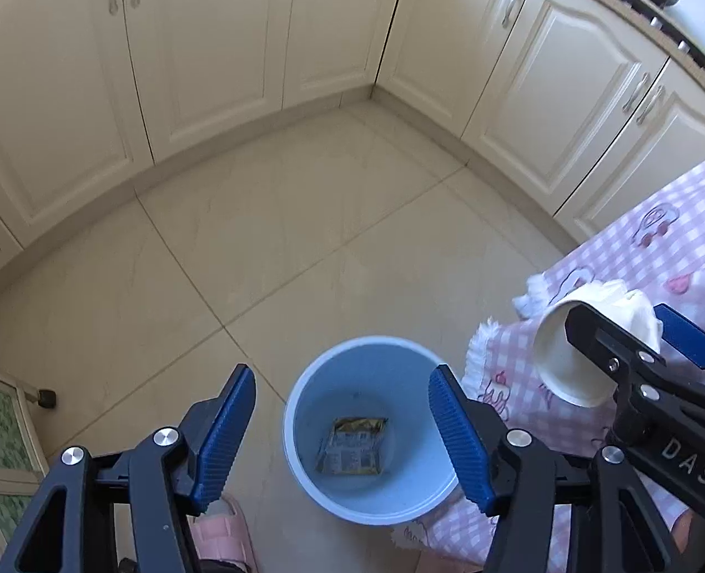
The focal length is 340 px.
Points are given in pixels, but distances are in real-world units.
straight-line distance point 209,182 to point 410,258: 23.0 in
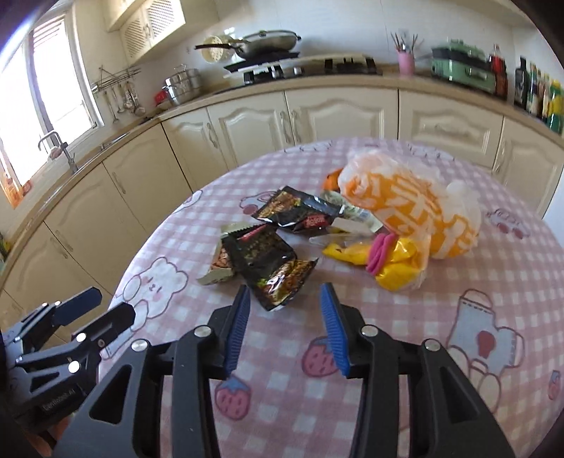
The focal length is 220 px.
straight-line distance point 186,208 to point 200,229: 2.6 in
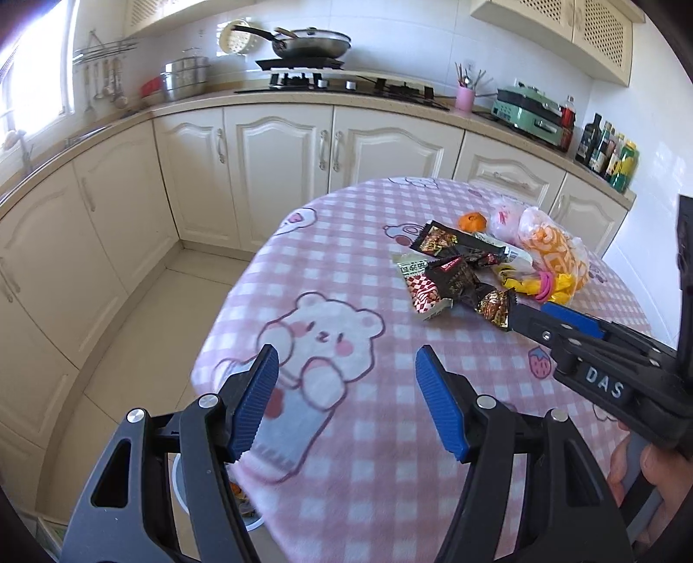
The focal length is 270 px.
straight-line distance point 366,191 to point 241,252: 40.8 in
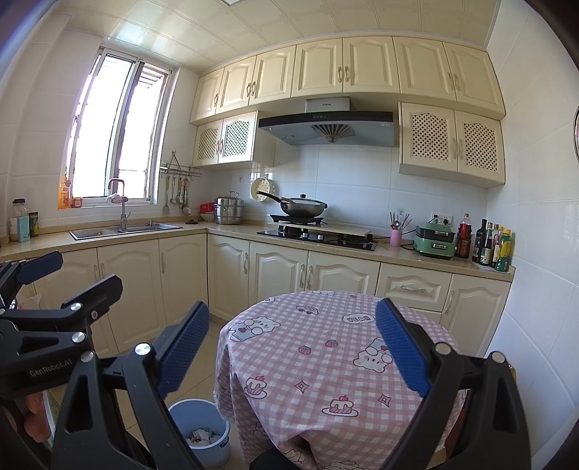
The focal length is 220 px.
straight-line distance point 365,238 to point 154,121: 82.9 in
